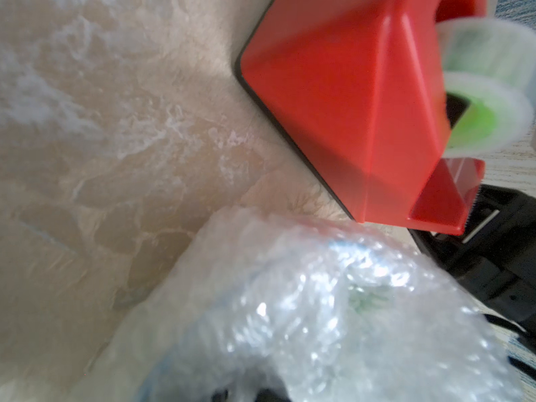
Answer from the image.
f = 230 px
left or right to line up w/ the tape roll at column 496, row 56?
right
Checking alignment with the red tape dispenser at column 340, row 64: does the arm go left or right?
right
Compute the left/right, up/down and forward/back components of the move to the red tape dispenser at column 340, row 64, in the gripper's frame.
29 mm to the right, 90 mm up, 14 mm forward
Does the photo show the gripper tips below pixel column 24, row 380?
no
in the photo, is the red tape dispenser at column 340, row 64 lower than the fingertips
no
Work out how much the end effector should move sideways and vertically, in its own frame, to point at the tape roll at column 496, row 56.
76 mm to the right, 92 mm up
